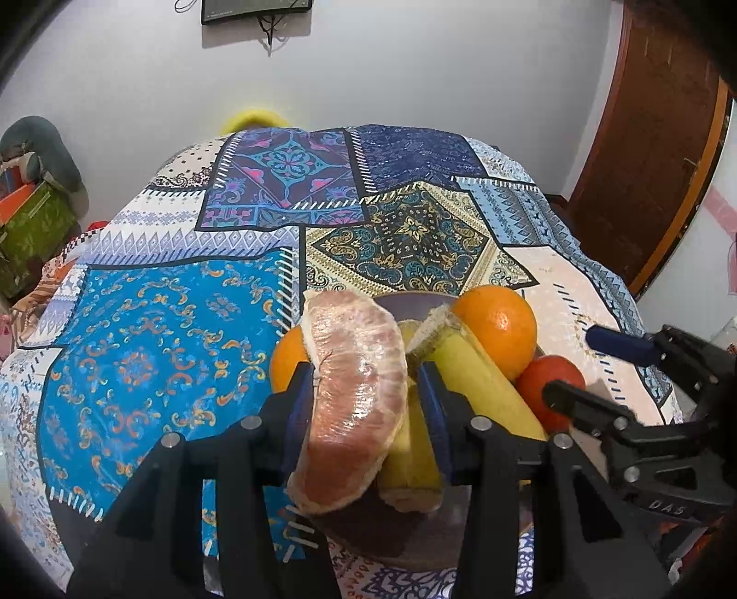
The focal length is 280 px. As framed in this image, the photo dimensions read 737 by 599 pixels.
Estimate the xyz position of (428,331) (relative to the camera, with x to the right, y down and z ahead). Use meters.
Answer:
(0.027, 0.016, 0.130)

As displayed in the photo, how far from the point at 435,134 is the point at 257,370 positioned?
0.471m

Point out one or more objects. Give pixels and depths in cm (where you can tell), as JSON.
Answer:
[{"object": "wrapped pink pomelo segment", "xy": [355, 406], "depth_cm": 11.5}, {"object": "wooden door", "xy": [645, 161]}, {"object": "orange", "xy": [500, 323], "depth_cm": 14.8}, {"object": "dark plate", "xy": [415, 302], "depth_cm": 21.3}, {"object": "patchwork cloth", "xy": [184, 323], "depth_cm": 19.3}, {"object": "red tomato", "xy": [538, 381], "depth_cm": 13.9}]

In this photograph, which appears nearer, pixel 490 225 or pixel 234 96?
pixel 490 225

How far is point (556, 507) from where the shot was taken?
4.2 centimetres

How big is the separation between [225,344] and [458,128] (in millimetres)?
1424

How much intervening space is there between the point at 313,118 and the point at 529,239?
1018 mm

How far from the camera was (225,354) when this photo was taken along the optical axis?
178 mm

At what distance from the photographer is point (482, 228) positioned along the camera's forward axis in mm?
334

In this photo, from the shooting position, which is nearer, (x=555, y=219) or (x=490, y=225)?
(x=490, y=225)

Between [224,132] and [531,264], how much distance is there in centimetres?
115.4

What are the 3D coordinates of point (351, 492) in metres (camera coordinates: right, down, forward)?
(-0.008, 0.086, 0.104)

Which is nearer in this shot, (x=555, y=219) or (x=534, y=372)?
(x=534, y=372)

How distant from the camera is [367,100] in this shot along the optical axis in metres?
0.980

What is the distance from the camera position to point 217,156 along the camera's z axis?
32.0 cm

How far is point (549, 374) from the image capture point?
0.451 feet

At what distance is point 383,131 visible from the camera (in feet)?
1.485

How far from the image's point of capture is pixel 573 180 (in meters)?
1.577
